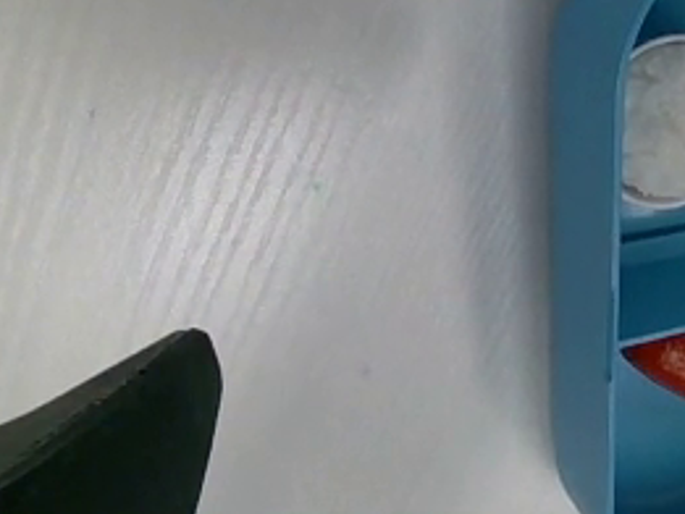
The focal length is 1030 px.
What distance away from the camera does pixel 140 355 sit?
140 millimetres

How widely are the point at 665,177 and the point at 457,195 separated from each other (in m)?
0.05

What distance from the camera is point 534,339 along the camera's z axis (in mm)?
280

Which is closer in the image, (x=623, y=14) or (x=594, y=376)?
(x=623, y=14)

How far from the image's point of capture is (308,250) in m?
0.25

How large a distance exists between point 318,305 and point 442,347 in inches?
1.46

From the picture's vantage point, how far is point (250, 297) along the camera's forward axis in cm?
25.6

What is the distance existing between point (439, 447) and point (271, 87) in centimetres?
11.4

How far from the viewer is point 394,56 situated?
23.8 centimetres

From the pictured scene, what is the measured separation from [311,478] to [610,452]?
0.08 m

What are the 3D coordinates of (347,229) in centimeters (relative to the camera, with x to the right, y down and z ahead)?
(0.2, -0.7, 25.4)

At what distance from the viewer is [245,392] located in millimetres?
266

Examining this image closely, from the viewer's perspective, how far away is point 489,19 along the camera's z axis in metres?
0.24

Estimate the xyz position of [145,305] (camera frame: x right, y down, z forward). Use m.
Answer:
(-0.045, 0.011, 0.250)

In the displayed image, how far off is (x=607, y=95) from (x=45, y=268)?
0.425 feet

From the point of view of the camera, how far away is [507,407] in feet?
0.94

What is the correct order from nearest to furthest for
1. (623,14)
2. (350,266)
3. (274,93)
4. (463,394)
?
1. (623,14)
2. (274,93)
3. (350,266)
4. (463,394)

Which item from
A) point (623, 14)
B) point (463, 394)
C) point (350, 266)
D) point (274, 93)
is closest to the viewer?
point (623, 14)

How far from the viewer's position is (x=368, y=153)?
0.25 metres

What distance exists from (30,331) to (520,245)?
4.71 inches

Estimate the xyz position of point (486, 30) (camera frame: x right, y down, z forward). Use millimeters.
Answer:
(34, -54, 240)
